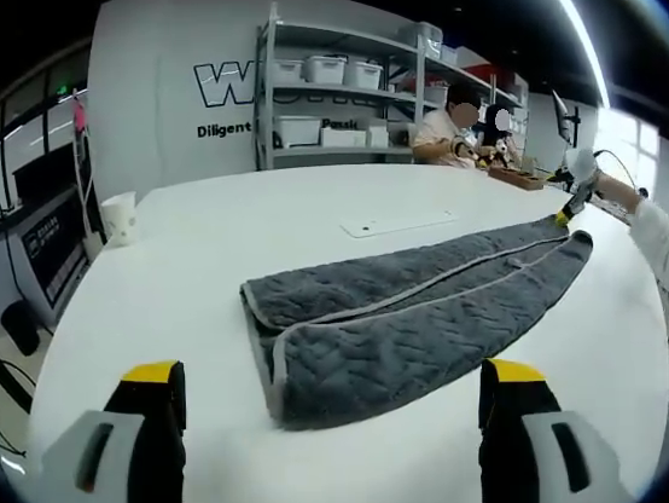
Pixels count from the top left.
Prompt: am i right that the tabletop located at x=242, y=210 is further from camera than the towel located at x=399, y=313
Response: Yes.

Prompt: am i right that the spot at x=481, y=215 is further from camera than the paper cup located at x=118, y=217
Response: Yes.

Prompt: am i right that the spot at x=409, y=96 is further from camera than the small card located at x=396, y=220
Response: Yes.

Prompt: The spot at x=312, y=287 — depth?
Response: It's roughly 24.7 centimetres from the lens.

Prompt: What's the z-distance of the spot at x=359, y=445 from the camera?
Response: Somewhere near 12.9 centimetres.

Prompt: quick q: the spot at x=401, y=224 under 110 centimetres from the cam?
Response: Yes.

